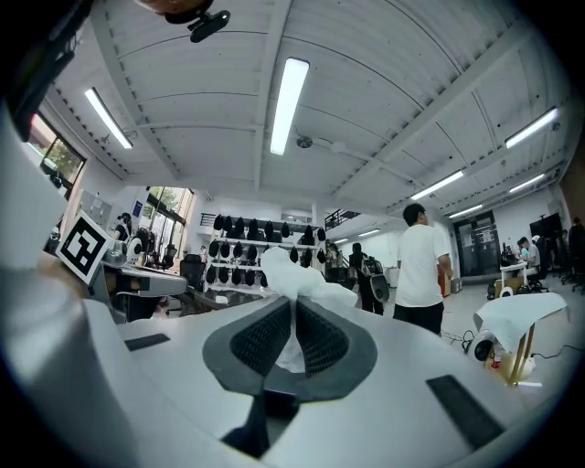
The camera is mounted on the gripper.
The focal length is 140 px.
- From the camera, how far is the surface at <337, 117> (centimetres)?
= 149.4
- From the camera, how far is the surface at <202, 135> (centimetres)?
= 173.7
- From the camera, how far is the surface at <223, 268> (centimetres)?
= 201.3
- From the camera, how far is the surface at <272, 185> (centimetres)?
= 321.3
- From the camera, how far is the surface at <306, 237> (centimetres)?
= 259.7
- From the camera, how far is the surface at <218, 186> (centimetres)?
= 291.1
